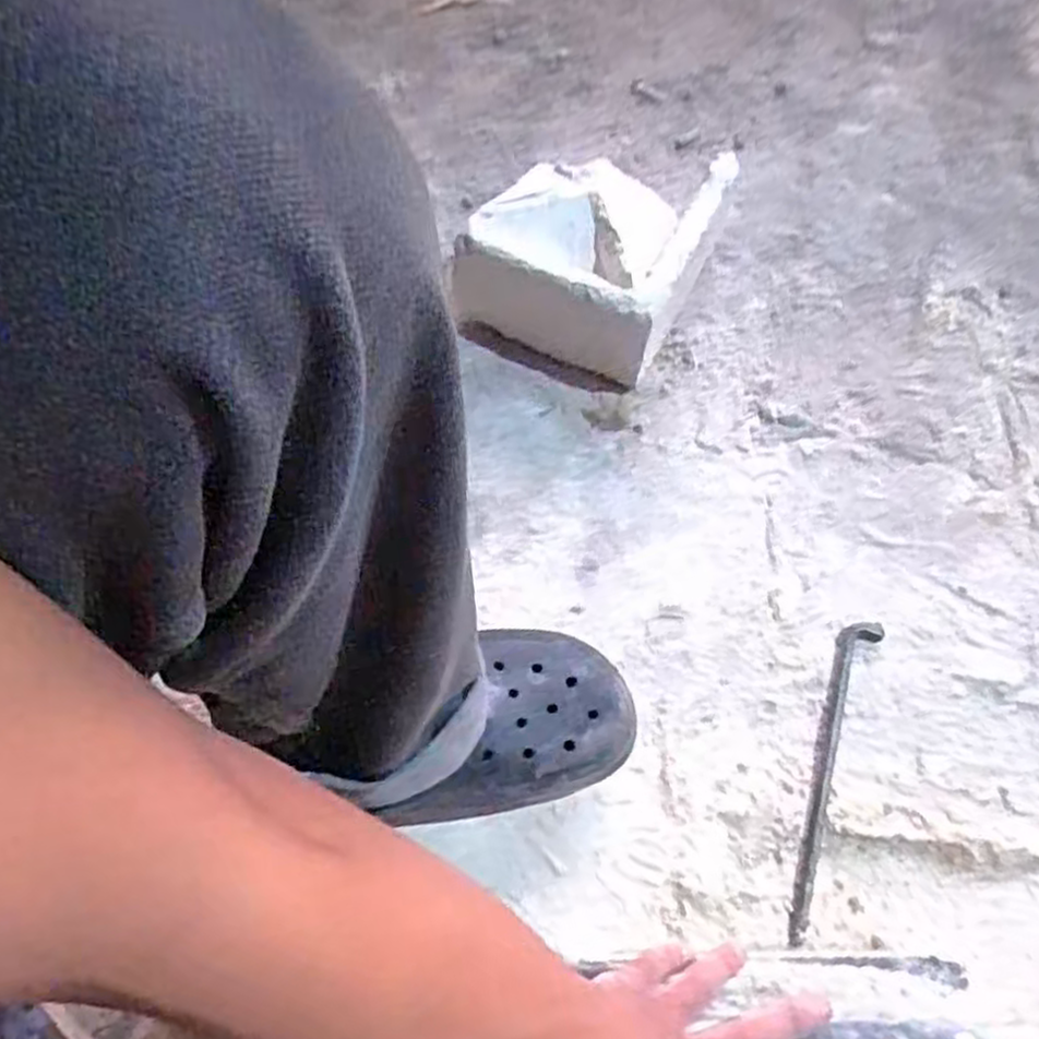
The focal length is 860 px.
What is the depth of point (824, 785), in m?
0.610
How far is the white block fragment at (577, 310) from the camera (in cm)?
72.9
